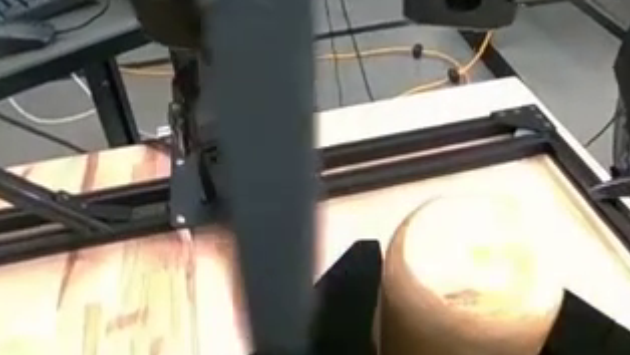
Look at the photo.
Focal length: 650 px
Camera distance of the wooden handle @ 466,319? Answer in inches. The wooden handle @ 466,319 sits about 2.3 inches away.
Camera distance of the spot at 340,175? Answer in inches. The spot at 340,175 sits about 29.1 inches away.
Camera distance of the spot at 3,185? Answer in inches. The spot at 3,185 sits about 25.8 inches away.
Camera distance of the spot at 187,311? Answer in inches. The spot at 187,311 sits about 24.2 inches away.
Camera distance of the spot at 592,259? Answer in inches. The spot at 592,259 sits about 23.6 inches away.
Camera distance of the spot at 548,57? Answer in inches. The spot at 548,57 sits about 105.1 inches away.
